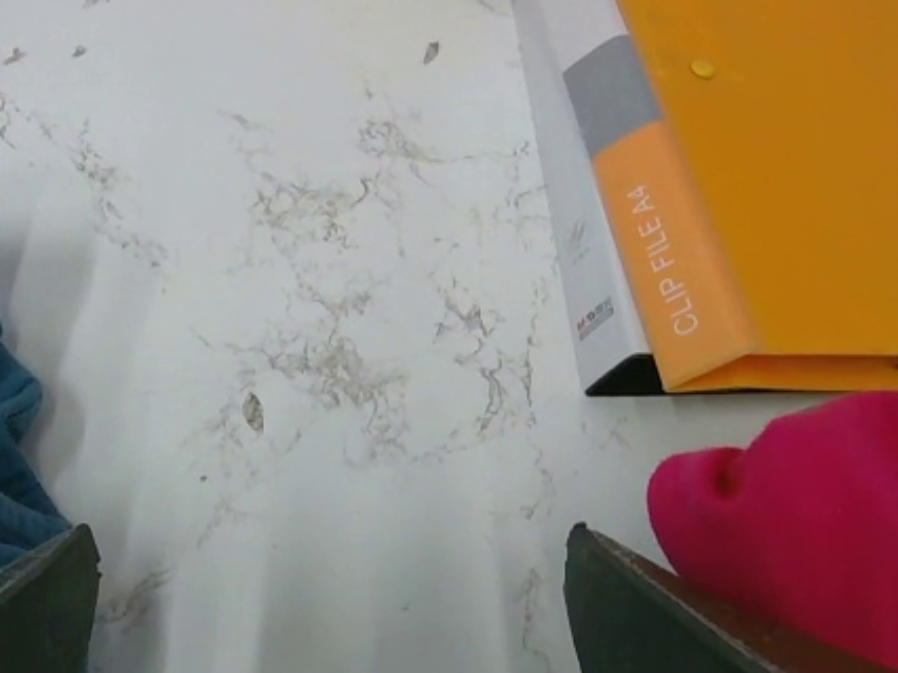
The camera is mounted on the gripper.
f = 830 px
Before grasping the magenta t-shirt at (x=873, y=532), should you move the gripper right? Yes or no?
yes
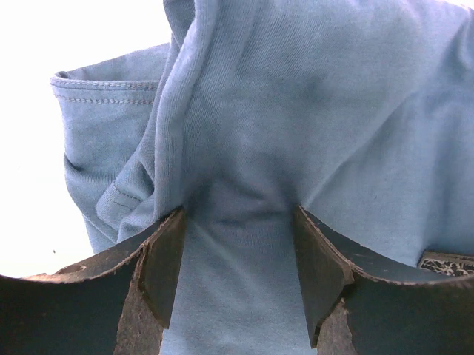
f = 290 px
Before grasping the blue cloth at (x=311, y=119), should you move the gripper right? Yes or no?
yes
